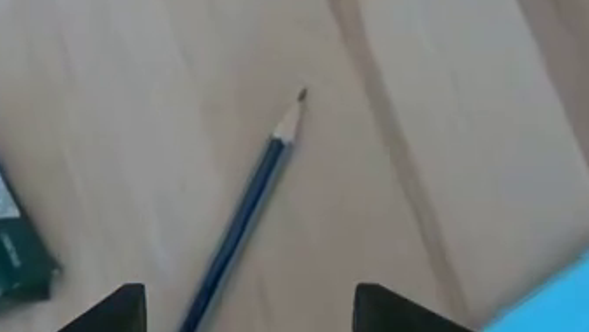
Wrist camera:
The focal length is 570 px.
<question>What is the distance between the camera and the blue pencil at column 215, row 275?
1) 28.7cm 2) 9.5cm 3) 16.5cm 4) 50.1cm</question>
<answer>3) 16.5cm</answer>
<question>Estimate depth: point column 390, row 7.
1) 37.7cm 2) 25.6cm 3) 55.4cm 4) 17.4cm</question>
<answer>4) 17.4cm</answer>
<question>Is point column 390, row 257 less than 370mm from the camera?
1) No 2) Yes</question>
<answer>2) Yes</answer>
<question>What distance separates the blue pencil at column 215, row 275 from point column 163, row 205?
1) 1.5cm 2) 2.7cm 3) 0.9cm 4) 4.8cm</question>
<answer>2) 2.7cm</answer>
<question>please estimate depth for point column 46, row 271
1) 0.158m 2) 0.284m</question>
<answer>1) 0.158m</answer>
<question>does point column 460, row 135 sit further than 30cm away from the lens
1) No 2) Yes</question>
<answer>1) No</answer>
